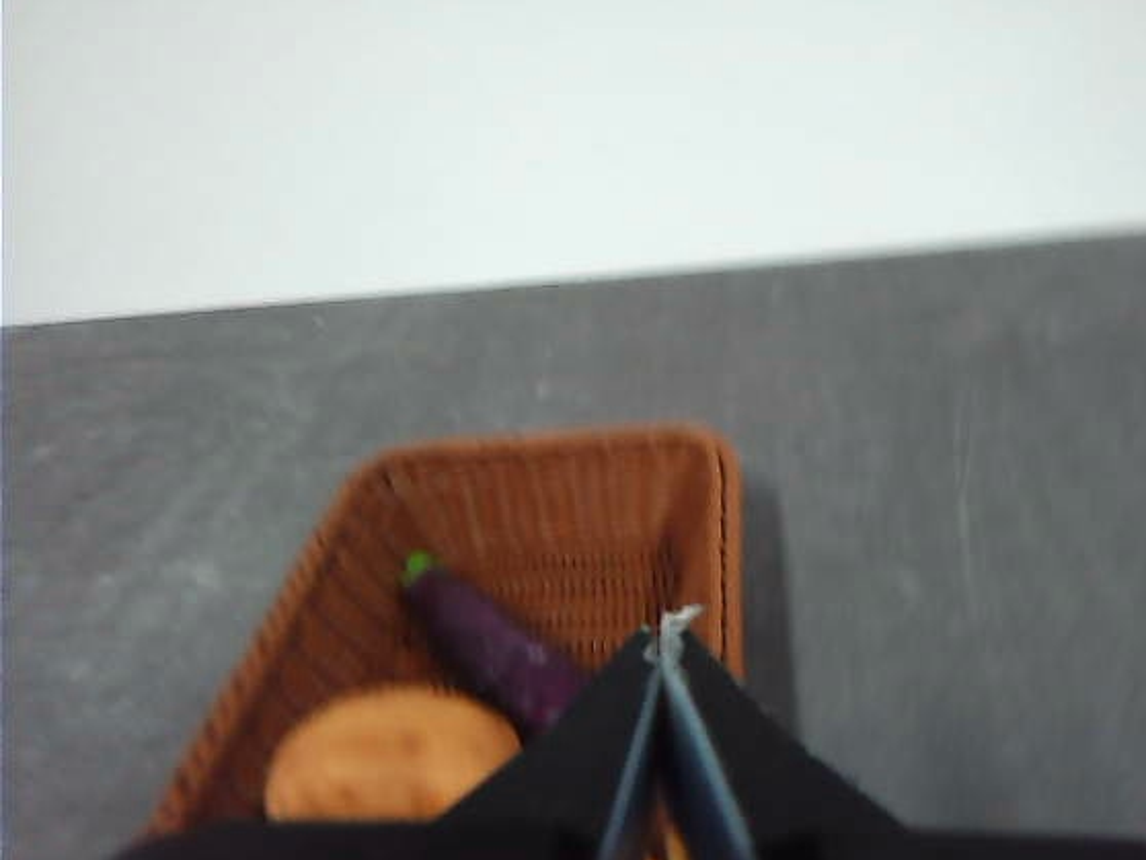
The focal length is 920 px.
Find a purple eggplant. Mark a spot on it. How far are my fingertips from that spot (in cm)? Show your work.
Where the fingertips would meet: at (672, 647), depth ≈ 13.4 cm
Purple eggplant: at (526, 678), depth ≈ 35.2 cm
Ahead = object depth - fingertip depth = 35.2 - 13.4 = 21.8 cm
Right of the fingertips ≈ -5.6 cm
Down from the fingertips ≈ 5.4 cm
Straight-line distance = √(ahead² + right² + down²) = √(21.8² + (-5.6)² + 5.4²) = 23.1 cm
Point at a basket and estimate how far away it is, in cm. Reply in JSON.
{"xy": [590, 532], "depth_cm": 48.1}
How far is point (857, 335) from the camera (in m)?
0.651
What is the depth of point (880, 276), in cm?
72.9
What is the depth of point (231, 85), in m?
0.689
